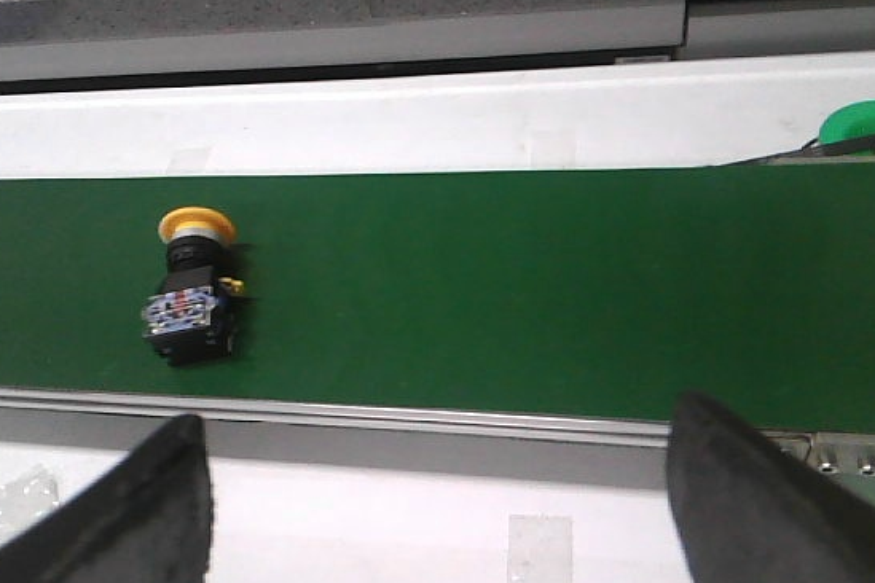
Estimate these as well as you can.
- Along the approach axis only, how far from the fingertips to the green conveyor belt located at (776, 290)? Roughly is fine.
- Something like 0.23 m.
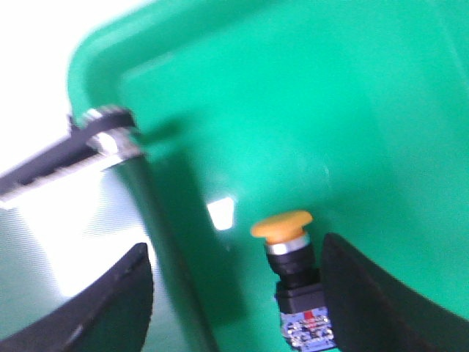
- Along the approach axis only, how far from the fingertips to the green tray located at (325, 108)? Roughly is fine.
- Something like 0.14 m.
